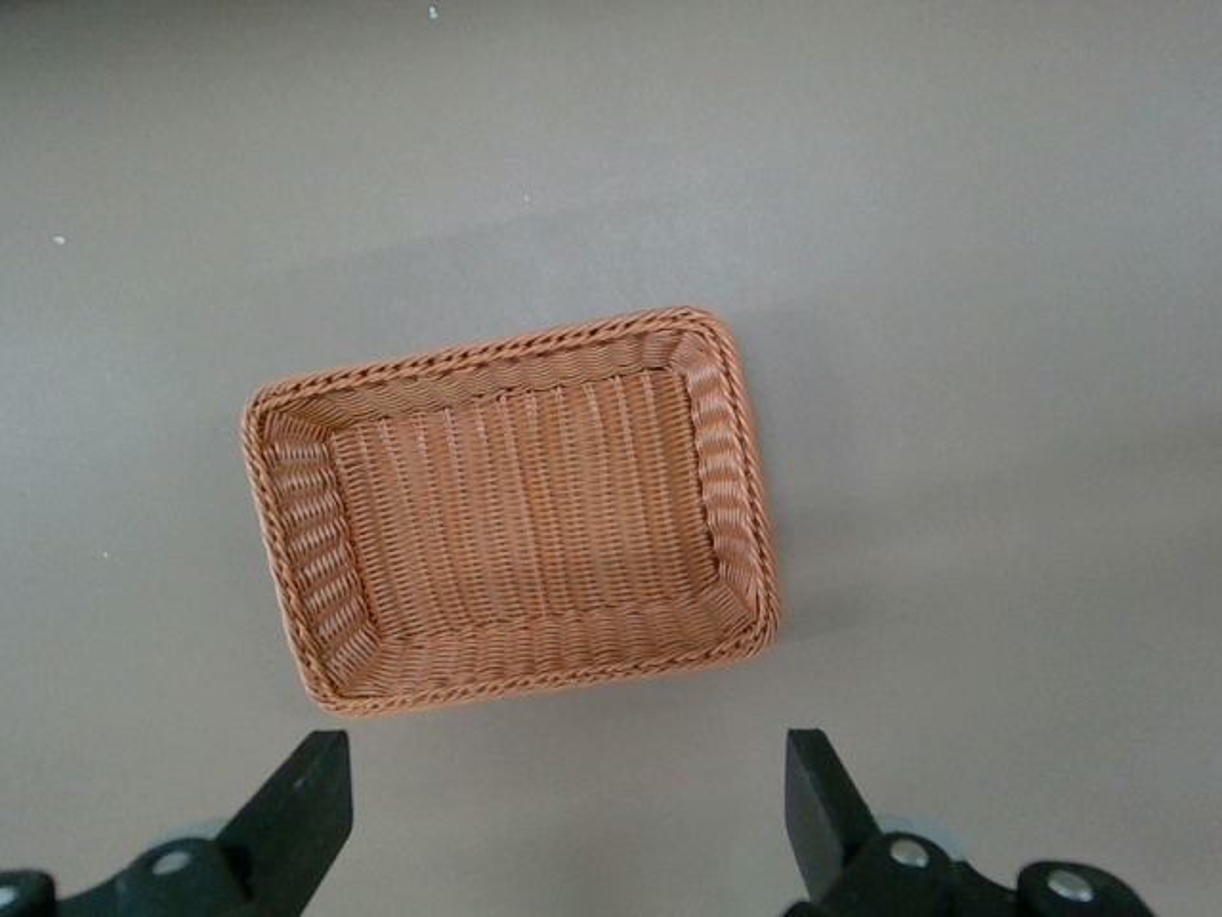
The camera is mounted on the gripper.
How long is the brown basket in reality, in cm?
35 cm.

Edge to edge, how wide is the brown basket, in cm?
25 cm.

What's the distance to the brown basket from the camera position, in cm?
57 cm.

